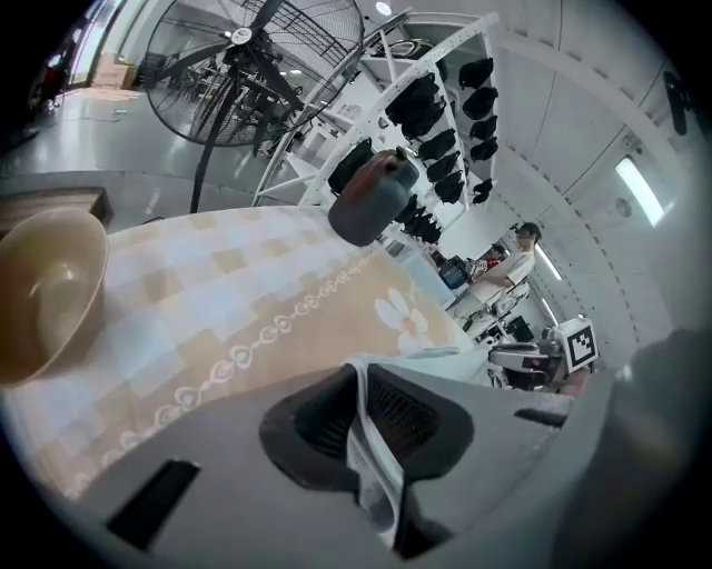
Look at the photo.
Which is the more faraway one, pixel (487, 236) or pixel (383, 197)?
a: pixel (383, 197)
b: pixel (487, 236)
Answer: b: pixel (487, 236)
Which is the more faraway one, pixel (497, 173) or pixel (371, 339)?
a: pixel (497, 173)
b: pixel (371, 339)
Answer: a: pixel (497, 173)
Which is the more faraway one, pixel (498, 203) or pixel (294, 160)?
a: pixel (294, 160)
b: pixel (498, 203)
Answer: b: pixel (498, 203)
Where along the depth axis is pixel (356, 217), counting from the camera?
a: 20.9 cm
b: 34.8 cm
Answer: b: 34.8 cm
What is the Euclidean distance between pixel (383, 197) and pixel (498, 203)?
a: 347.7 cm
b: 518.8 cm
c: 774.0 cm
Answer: b: 518.8 cm
